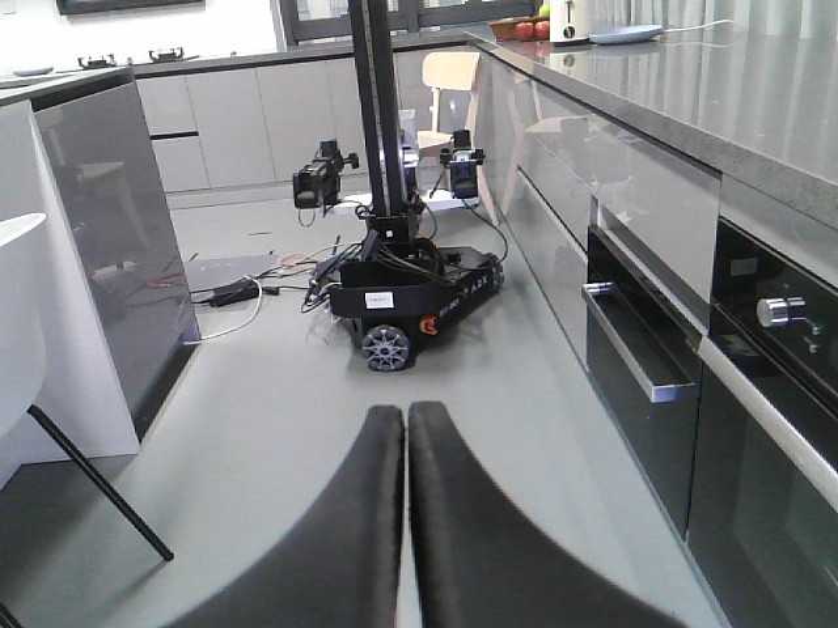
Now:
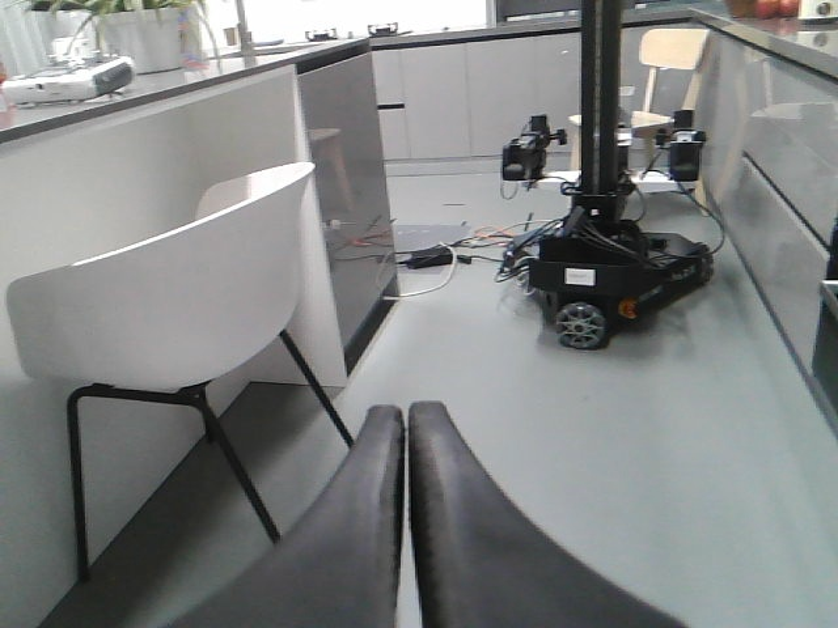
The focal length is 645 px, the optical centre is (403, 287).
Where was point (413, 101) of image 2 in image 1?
[206, 128]
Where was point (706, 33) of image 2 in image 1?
[478, 56]
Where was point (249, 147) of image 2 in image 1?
out of view
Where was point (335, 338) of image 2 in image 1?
[119, 398]
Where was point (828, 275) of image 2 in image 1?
[588, 278]
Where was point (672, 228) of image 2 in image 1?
[465, 241]
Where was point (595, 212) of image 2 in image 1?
[389, 234]
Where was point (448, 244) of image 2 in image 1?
[254, 276]
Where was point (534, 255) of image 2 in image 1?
[338, 281]
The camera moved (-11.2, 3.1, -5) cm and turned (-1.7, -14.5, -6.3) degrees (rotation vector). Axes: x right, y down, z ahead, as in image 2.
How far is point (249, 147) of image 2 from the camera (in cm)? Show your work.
Same point in image 1: out of view, so can't triangulate
Depth: about 165.0 cm
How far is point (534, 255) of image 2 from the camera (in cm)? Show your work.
Same point in image 1: (338, 281)
Lens distortion: small
Corrected for the turn = (338, 281) rotated by (1.7, 14.5, 6.3) degrees = (504, 264)
Parallax in x = 504 - 534 = -30 px
Pixels from centre = 504 - 403 = 101 px
Depth = (focal length * move right - pixels from centre * move ahead) / parallax = (645 * (-11.2) - 101 * (-5)) / (-30) = (-7224 - (-505)) / (-30) = -6719 / (-30) = 224.0 cm
